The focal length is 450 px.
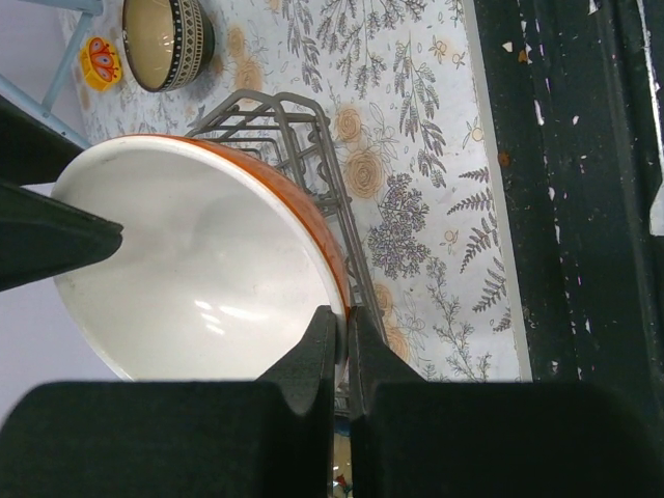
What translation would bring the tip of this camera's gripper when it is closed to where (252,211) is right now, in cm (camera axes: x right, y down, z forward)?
(-3.6, -3.5, 2.5)

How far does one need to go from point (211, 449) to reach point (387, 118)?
33.1 centimetres

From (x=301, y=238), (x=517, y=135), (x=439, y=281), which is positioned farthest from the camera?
(x=439, y=281)

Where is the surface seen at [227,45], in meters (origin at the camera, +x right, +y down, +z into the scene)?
(-0.106, -0.208, 0.459)

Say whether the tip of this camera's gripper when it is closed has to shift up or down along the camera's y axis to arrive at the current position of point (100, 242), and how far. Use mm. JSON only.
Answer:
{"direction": "up", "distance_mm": 23}

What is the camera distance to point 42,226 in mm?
138

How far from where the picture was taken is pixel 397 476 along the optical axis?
0.031m

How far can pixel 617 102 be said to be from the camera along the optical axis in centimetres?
23.0

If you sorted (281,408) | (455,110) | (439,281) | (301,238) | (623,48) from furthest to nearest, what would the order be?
(439,281) > (455,110) > (623,48) > (301,238) > (281,408)

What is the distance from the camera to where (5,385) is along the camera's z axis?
67.4 cm

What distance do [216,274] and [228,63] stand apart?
1.116ft

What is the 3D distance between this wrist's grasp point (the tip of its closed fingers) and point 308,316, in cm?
3.8

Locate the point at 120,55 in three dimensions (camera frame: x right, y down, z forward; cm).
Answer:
(-29.2, -26.8, 63.1)

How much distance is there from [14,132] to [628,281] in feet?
0.975

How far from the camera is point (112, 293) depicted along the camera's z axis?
0.185 m

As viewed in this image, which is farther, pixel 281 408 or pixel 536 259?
pixel 536 259

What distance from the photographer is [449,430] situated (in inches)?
1.24

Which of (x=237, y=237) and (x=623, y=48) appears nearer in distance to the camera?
(x=237, y=237)

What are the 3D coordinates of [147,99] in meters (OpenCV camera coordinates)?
(-0.243, -0.199, 0.603)

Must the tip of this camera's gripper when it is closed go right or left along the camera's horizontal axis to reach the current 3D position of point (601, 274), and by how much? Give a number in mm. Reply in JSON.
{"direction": "right", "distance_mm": 152}

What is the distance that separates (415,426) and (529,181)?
0.276 metres

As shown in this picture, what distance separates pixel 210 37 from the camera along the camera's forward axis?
45.9 centimetres

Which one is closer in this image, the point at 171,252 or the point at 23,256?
the point at 23,256

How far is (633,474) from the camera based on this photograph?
1.14 inches

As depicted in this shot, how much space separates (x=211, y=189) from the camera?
0.546 feet

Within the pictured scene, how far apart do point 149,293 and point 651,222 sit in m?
0.252

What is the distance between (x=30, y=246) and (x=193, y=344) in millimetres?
76
